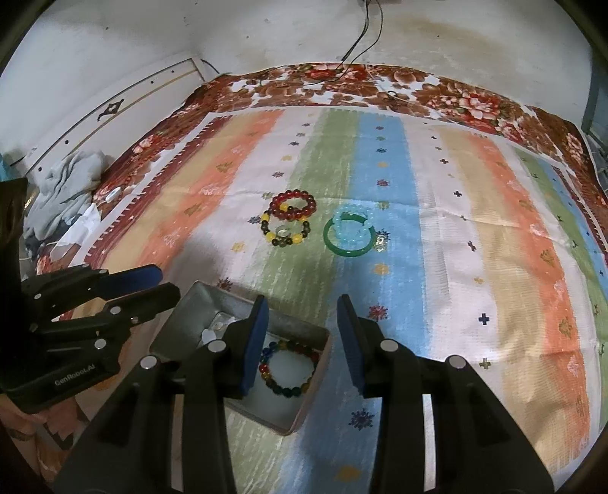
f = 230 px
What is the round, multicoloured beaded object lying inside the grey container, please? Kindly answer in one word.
Bracelet

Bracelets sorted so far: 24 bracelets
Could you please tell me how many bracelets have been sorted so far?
So far, 24 bracelets have been sorted.

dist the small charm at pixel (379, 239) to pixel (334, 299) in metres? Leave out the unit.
0.107

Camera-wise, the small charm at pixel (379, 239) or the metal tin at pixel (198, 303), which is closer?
metal tin

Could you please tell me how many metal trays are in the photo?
Just one.

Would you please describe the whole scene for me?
Several pieces of beaded jewellery lie on a cloth with colourful stripes, and a grey container in front holds another beaded piece. Black gripper parts reach in from the bottom and left, and a brown floral fabric and a pale wall are visible behind.

